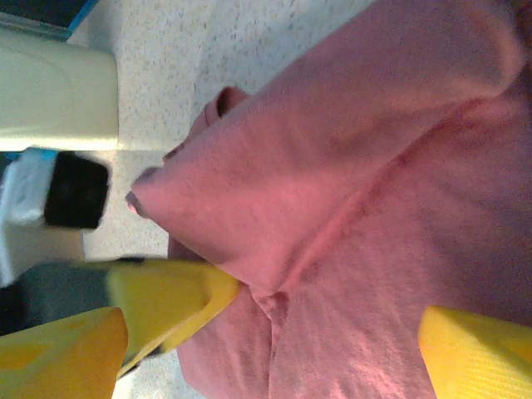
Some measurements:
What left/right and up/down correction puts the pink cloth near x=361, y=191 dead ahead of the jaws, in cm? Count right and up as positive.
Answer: 3.9, 1.5
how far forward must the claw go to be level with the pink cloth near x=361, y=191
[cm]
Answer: 6.0
